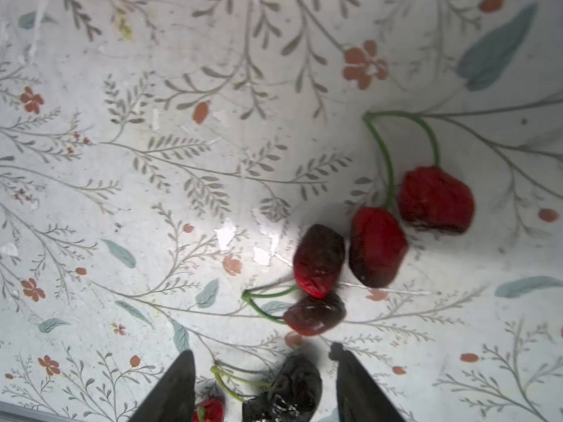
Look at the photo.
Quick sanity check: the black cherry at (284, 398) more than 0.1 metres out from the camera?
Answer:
Yes.
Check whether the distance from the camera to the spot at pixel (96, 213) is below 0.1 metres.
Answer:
No.
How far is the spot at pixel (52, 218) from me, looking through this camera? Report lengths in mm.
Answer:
Roughly 165 millimetres.
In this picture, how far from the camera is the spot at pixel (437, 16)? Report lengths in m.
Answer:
Roughly 0.11 metres.
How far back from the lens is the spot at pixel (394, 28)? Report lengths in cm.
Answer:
Roughly 12 centimetres.
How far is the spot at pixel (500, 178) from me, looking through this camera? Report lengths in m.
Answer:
Roughly 0.13 metres.
